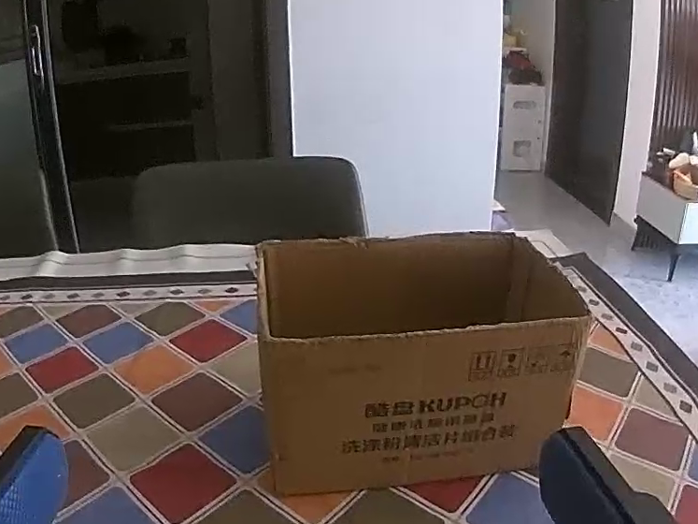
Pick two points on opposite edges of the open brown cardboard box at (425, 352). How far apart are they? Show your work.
Physical size ≈ 20.5 cm
Edges: (420, 236), (431, 483)
Size in the image = √((431 - 420)² + (483 - 236)²) = 247 px
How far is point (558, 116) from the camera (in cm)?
338.7
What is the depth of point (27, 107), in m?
1.603
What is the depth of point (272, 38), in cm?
143.3
